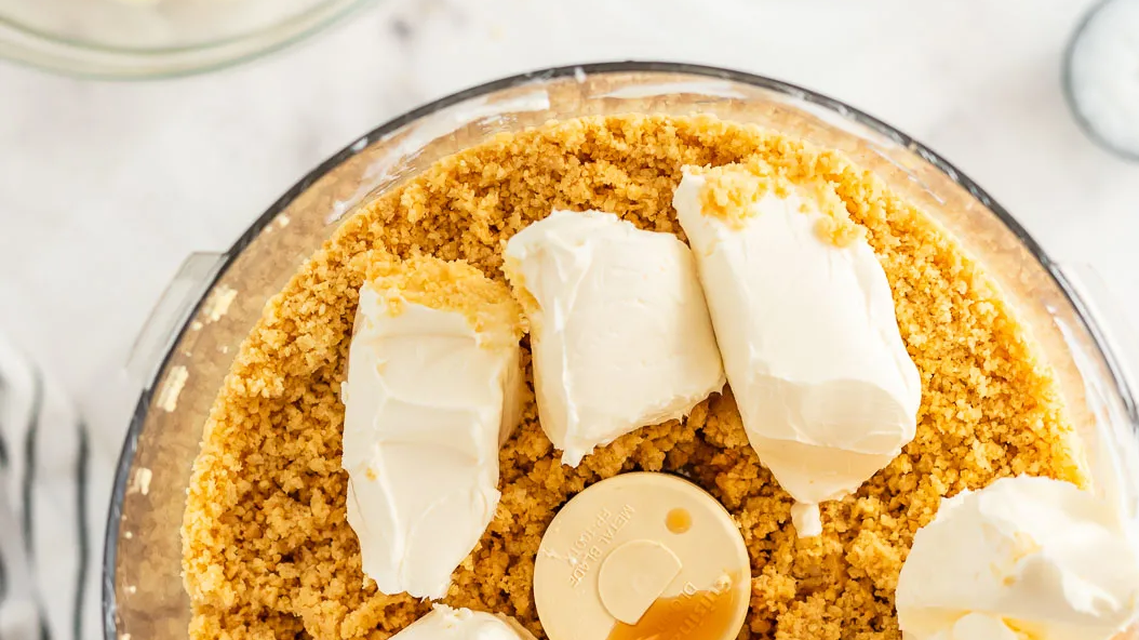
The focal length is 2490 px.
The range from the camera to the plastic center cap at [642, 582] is 17.2 inches.
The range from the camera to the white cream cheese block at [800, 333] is 16.9 inches.
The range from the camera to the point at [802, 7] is 23.4 inches.
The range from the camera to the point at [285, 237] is 19.4 inches.
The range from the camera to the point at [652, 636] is 17.4 inches.
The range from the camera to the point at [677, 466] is 18.0 inches.
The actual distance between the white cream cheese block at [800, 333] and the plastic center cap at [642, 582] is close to 2.1 inches.
